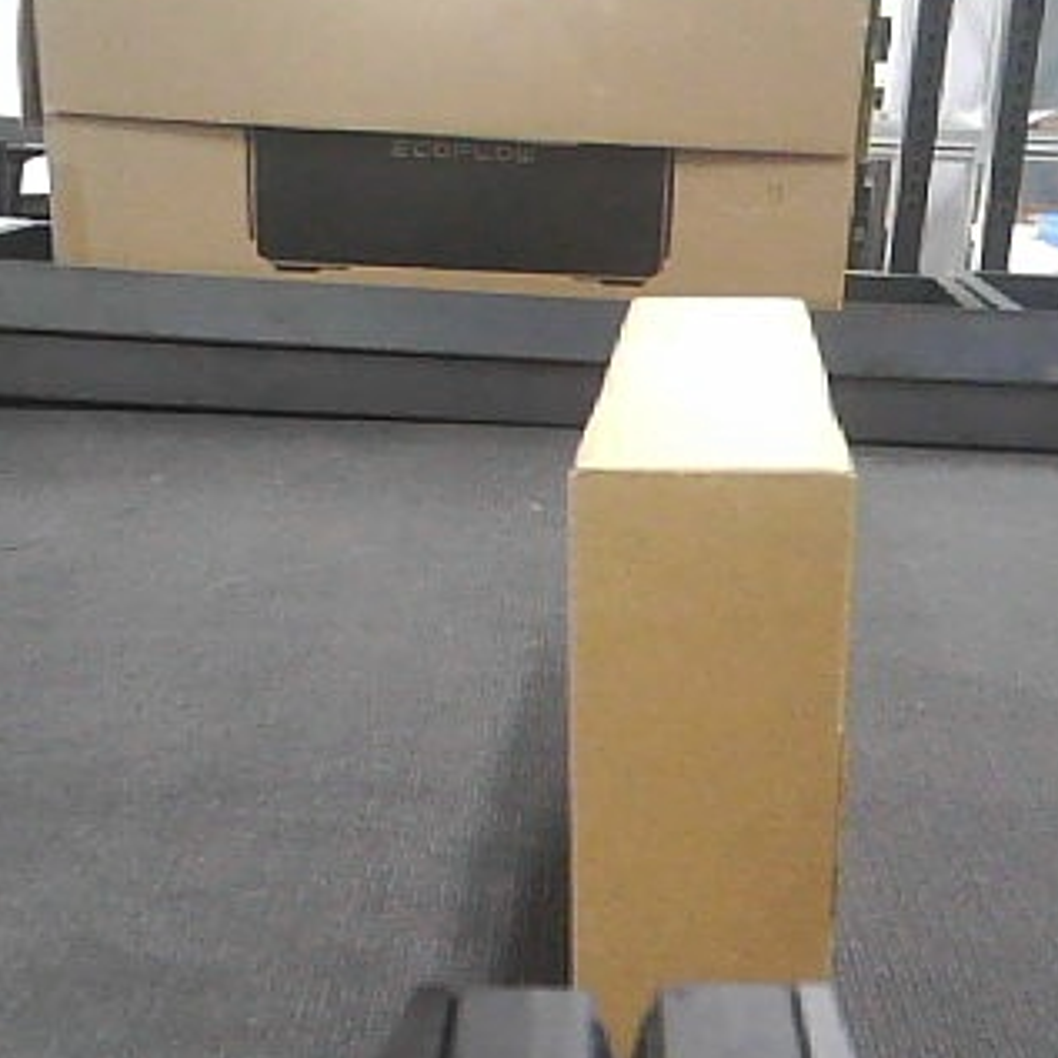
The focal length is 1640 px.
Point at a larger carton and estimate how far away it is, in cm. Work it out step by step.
Position in the image: (569, 95)
Edge pixels: (45, 77), (862, 105)
Span in the image = √((862 - 45)² + (105 - 77)²) = 817 px
Real span ≈ 46.9 cm
Depth = focal length × real span / span in the image = 1640 × 46.9 / 817 = 94.1 cm
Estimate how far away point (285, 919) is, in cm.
44.6
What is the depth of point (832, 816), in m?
0.335
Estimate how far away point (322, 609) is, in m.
0.678
